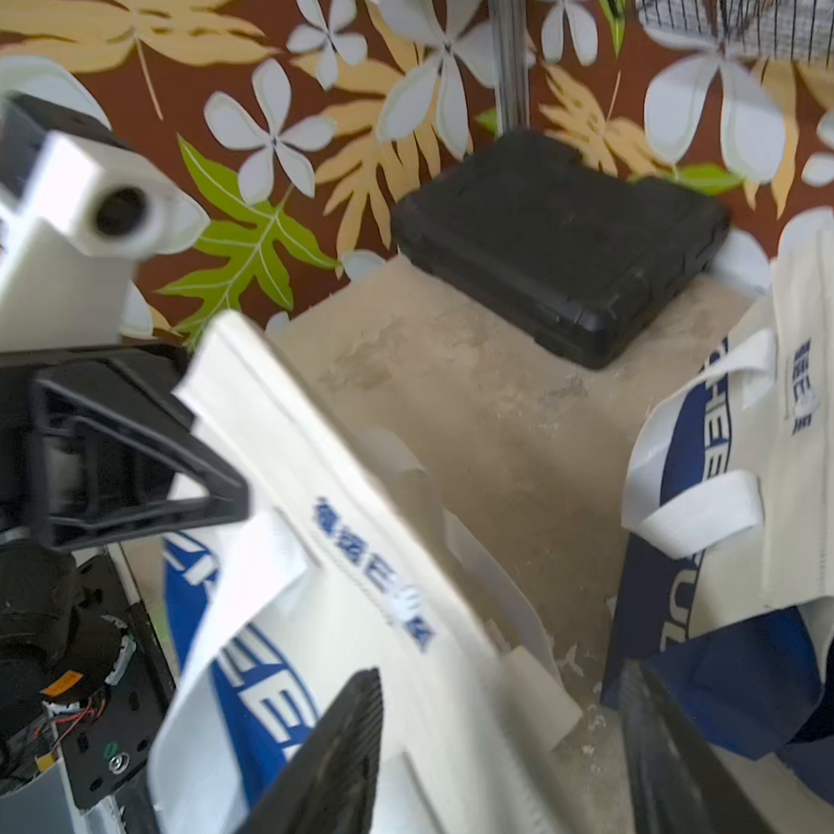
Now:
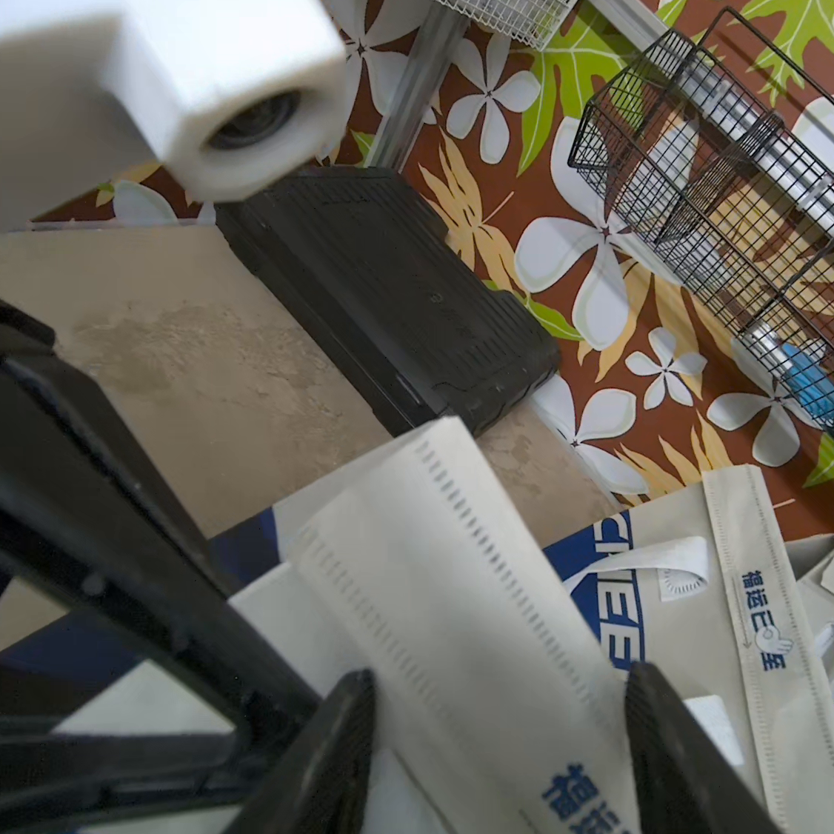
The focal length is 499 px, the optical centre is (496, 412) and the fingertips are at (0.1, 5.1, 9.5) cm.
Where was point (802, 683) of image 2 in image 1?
[819, 433]
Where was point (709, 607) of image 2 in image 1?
[773, 396]
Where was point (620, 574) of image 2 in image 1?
[717, 399]
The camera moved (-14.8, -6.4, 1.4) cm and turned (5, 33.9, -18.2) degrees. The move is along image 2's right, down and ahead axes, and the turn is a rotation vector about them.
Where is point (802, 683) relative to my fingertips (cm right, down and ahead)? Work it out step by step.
Same point in image 1: (819, 433)
Lens distortion: small
Without the rotation = (819, 433) rotated by (-5, -33.9, 18.2) degrees = (468, 513)
Parallax in x = 468 - 802 = -334 px
Pixels from centre = 468 - 496 = -28 px
Depth = (focal length * move right - pixels from centre * move ahead) / parallax = (499 * (-14.8) - (-28) * 1.4) / (-334) = (-7385.2 - (-39.2)) / (-334) = -7346 / (-334) = 22.0 cm
Right of the camera ≈ 13.5 cm
Down from the camera ≈ 11.2 cm
Offset = (right, down, depth) - fingertips = (13.5, 11.2, 22.0) - (0.1, 5.1, 9.5) = (13.4, 6.1, 12.5) cm
Would closing now pinch that exact spot? no
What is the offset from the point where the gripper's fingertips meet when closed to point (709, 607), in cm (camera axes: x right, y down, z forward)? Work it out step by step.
Same point in image 1: (773, 396)
Lens distortion: small
Without the rotation = (773, 396) rotated by (-5, -33.9, 18.2) degrees = (444, 472)
Parallax in x = 444 - 709 = -265 px
Pixels from centre = 444 - 496 = -52 px
Depth = (focal length * move right - pixels from centre * move ahead) / parallax = (499 * (-14.8) - (-52) * 1.4) / (-265) = (-7385.2 - (-72.8)) / (-265) = -7312.4 / (-265) = 27.6 cm
Right of the camera ≈ 11.8 cm
Down from the camera ≈ 10.1 cm
Offset = (right, down, depth) - fingertips = (11.8, 10.1, 27.6) - (0.1, 5.1, 9.5) = (11.7, 5.0, 18.1) cm
Would closing now pinch that exact spot? no
